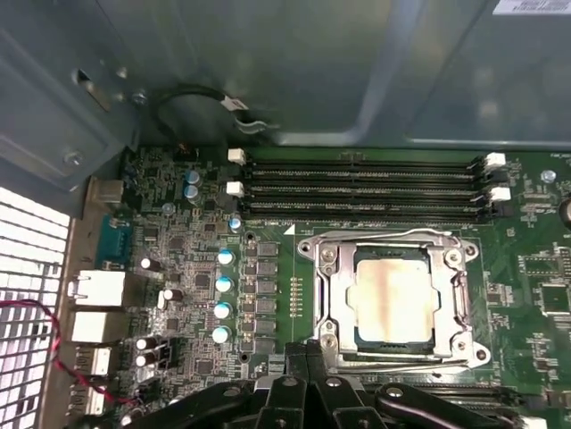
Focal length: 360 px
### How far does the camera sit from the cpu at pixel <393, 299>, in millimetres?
187

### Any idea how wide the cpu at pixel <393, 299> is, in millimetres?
49

